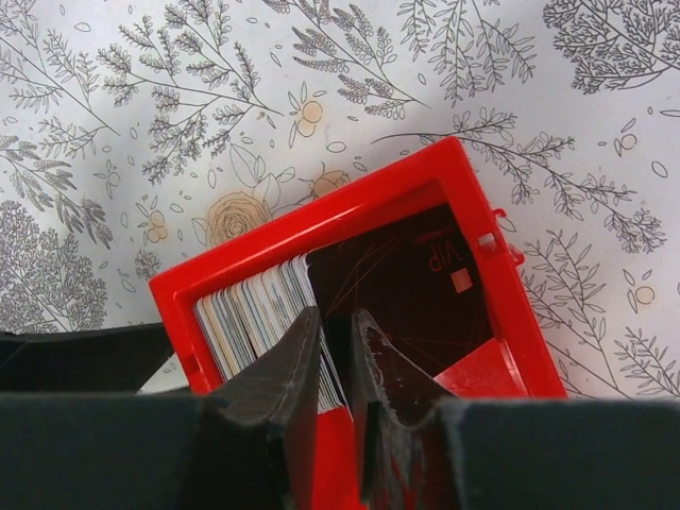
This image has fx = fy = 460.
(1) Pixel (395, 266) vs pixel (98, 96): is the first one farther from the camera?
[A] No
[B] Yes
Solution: [A]
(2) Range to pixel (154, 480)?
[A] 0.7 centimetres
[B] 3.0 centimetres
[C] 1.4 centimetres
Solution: [B]
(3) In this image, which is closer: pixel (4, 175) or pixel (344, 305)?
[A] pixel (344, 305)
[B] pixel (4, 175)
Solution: [A]
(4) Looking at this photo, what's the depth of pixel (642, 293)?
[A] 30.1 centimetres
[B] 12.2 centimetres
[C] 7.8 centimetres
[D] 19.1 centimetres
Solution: [D]
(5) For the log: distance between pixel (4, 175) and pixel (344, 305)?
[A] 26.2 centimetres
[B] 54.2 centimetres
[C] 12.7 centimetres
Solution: [A]
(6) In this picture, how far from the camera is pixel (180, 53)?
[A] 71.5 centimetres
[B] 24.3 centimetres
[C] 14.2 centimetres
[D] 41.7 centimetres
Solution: [B]
